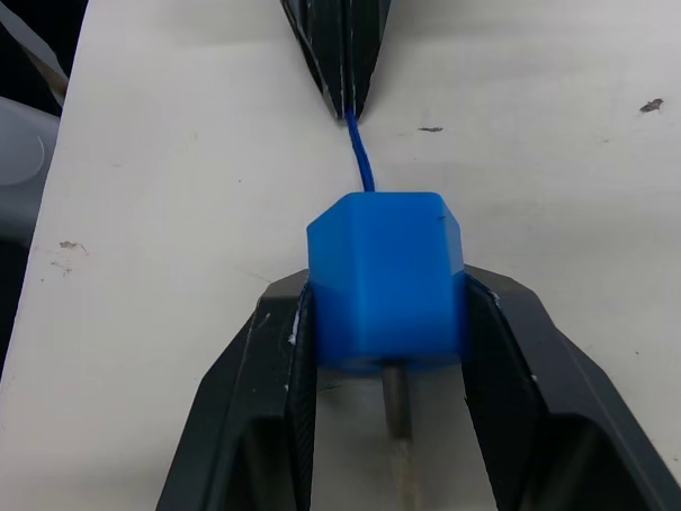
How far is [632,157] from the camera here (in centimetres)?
11.3

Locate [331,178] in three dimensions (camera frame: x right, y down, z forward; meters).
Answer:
(-0.002, -0.019, 0.110)

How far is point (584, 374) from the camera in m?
0.061

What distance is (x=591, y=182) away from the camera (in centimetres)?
11.0

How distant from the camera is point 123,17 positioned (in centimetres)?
13.3

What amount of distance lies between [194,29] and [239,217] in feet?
0.215

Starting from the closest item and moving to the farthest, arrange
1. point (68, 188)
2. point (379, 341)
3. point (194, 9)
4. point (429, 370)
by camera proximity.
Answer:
point (379, 341) → point (429, 370) → point (68, 188) → point (194, 9)

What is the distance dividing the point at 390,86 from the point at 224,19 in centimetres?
5.5

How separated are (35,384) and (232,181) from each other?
62 mm

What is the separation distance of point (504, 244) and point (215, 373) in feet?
0.233

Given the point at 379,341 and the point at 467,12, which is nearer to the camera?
the point at 379,341

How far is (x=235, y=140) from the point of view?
115 millimetres

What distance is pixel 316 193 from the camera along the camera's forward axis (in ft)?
0.358

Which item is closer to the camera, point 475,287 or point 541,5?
point 475,287

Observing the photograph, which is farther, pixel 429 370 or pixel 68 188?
pixel 68 188

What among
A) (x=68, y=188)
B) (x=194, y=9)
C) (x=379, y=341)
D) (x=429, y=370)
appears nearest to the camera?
(x=379, y=341)

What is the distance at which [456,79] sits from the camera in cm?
12.2

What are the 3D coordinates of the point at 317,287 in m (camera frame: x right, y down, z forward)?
(-0.004, 0.006, 0.085)

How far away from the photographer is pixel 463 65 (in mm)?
123

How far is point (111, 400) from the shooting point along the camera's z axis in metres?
0.093

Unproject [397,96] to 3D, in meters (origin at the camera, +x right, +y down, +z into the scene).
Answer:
(0.016, -0.043, 0.119)

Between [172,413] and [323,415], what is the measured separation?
0.031 m

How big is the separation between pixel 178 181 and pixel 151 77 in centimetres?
3.7
